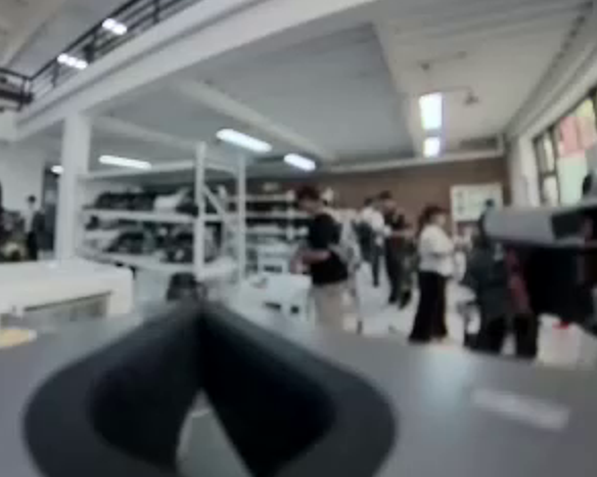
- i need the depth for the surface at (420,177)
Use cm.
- Estimated at 683.9 cm.
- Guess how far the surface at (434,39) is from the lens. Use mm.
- It's 2331 mm away.
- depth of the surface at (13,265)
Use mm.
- The depth is 639 mm.
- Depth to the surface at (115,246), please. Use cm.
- Somewhere near 270.2 cm.
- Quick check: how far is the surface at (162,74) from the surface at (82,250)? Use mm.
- Roughly 2070 mm in a straight line.
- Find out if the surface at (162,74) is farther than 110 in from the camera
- No.
